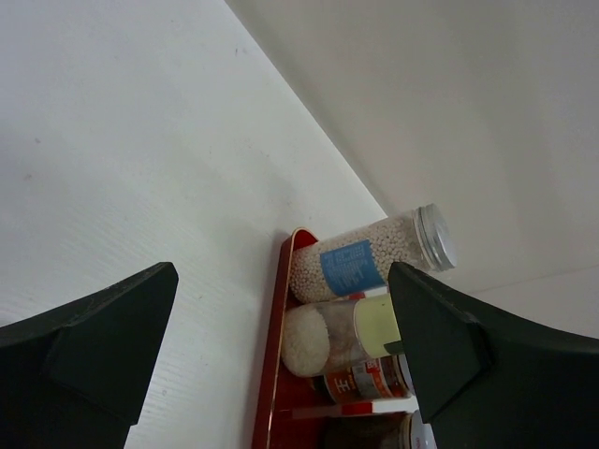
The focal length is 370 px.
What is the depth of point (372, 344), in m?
0.28
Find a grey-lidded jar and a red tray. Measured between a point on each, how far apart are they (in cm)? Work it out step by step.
Grey-lidded jar: pixel (346, 264), depth ≈ 32.3 cm
Red tray: pixel (284, 392), depth ≈ 30.6 cm
Difference in the image plane ≈ 12.0 cm
Depth difference = 32.3 − 30.6 = 1.7 cm
Distance = √(difference in the image plane² + depth difference²) = √(12.0² + 1.7²) = 12.1 cm
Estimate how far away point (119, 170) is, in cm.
24.5
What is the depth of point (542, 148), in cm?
58.9
